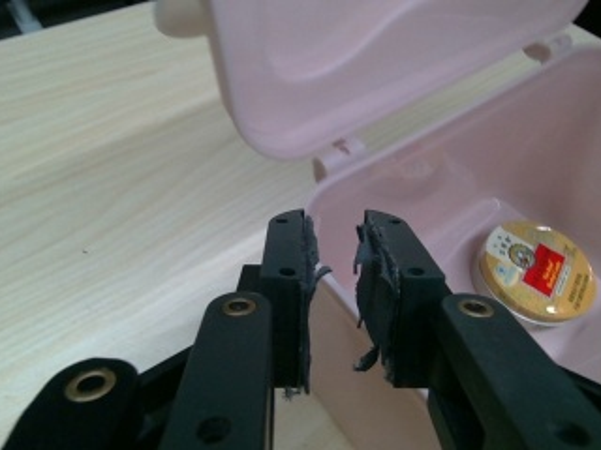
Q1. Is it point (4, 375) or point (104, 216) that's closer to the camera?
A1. point (4, 375)

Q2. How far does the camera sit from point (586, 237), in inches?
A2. 10.7in

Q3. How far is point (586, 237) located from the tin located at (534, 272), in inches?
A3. 2.3in

